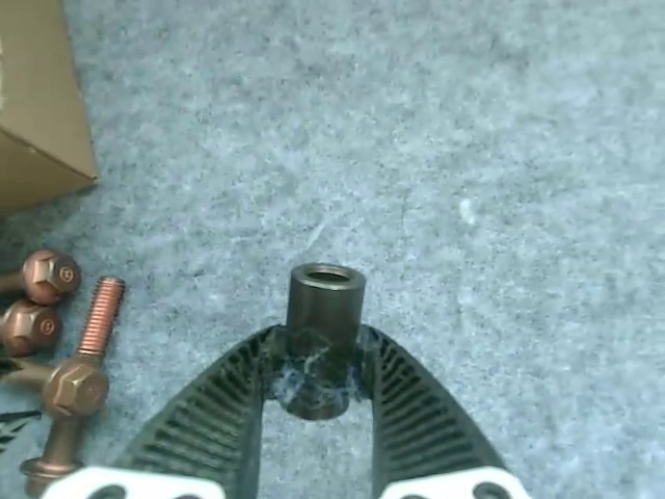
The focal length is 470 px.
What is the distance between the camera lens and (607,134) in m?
0.165

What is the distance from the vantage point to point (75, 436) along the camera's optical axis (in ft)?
0.530

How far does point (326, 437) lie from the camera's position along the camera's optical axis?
0.158 m

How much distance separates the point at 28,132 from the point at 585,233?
0.186m

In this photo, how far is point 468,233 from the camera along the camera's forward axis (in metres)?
0.165

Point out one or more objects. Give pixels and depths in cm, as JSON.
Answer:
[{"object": "dark sleeve", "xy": [325, 297], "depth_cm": 10.5}]

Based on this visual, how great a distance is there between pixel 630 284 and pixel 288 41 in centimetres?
15.2

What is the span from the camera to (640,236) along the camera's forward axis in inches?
6.22

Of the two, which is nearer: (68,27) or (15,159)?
(15,159)

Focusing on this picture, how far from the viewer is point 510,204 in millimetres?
165

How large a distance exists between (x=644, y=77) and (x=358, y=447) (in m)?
0.163

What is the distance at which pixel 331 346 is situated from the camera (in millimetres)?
108

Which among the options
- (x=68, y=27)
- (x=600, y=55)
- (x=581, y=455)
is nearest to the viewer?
(x=581, y=455)

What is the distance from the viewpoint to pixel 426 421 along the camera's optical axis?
0.299 ft

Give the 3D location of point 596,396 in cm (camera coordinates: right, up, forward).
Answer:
(8.1, -4.7, 15.1)

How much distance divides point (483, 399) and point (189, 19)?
0.184m

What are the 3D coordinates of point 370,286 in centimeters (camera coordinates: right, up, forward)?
(0.9, -1.3, 16.5)

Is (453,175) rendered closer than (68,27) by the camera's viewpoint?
Yes
